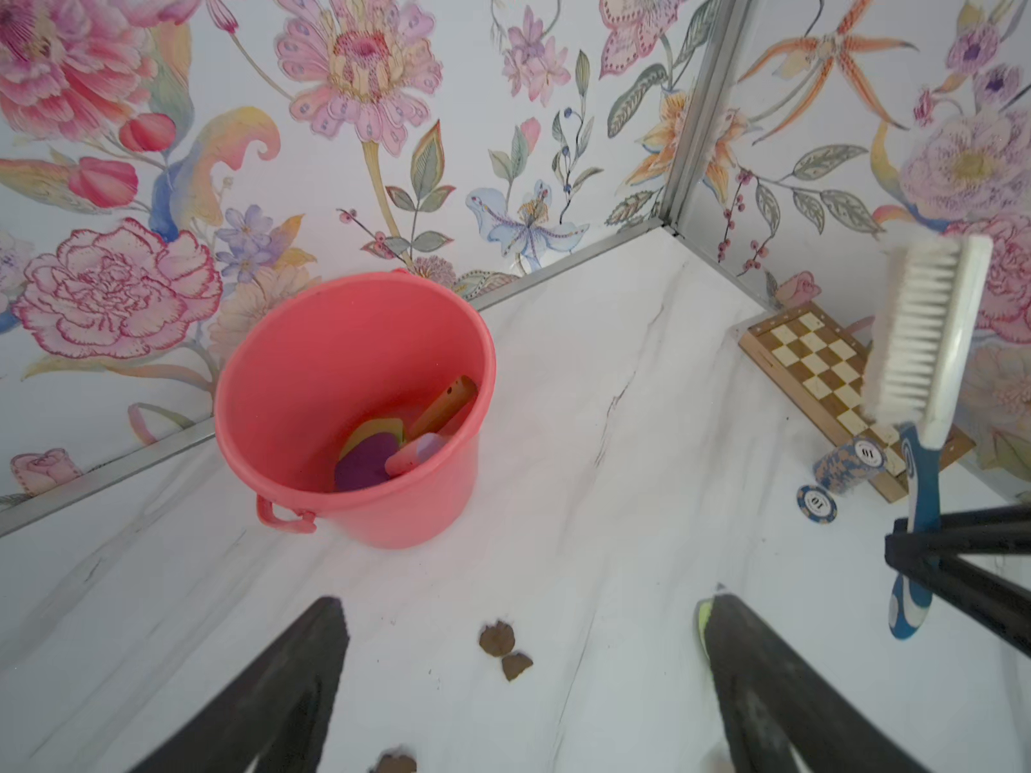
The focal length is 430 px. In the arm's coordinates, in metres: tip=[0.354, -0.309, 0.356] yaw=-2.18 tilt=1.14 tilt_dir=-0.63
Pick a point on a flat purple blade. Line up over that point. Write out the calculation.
Flat purple blade: pixel (362, 464)
Where the gripper would land: (516, 711)
Gap right in the picture ≈ -0.161 m
Gap up in the picture ≈ 0.192 m
Picture right, in the arm's axes = (cos(yaw), sin(yaw)) = (cos(-2.18), sin(-2.18)) = (-0.572, -0.820)
Picture up, in the arm's axes = (-sin(yaw), cos(yaw)) = (0.820, -0.572)
Move = gap right · picture right + gap up · picture up = -0.161 · (-0.572, -0.820) + 0.192 · (0.820, -0.572) = (0.250, 0.022) m
Target = tip + move = (0.354, -0.309) + (0.250, 0.022) = (0.604, -0.287) m
Distance to move = √(0.250² + 0.022²) = 0.251 m
Already lined up (within 0.02 m)? 0.251 ≥ 0.02, so no
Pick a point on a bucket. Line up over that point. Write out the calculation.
Bucket: pixel (290, 348)
Where the gripper would land: (516, 711)
Gap right in the picture ≈ -0.210 m
Gap up in the picture ≈ 0.246 m
Picture right, in the arm's axes = (cos(yaw), sin(yaw)) = (cos(-2.18), sin(-2.18)) = (-0.572, -0.820)
Picture up, in the arm's axes = (-sin(yaw), cos(yaw)) = (0.820, -0.572)
Move = gap right · picture right + gap up · picture up = -0.210 · (-0.572, -0.820) + 0.246 · (0.820, -0.572) = (0.322, 0.031) m
Target = tip + move = (0.354, -0.309) + (0.322, 0.031) = (0.676, -0.278) m
Distance to move = √(0.322² + 0.031²) = 0.323 m
Already lined up (within 0.02 m)? 0.323 ≥ 0.02, so no
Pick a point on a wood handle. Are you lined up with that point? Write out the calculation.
Wood handle: pixel (444, 405)
Where the gripper would land: (516, 711)
Gap right in the picture ≈ -0.071 m
Gap up in the picture ≈ 0.212 m
Picture right, in the arm's axes = (cos(yaw), sin(yaw)) = (cos(-2.18), sin(-2.18)) = (-0.572, -0.820)
Picture up, in the arm's axes = (-sin(yaw), cos(yaw)) = (0.820, -0.572)
Move = gap right · picture right + gap up · picture up = -0.071 · (-0.572, -0.820) + 0.212 · (0.820, -0.572) = (0.214, -0.063) m
Target = tip + move = (0.354, -0.309) + (0.214, -0.063) = (0.568, -0.372) m
Distance to move = √(0.214² + (-0.063)²) = 0.223 m
Lined up (within 0.02 m)? 0.223 ≥ 0.02, so no
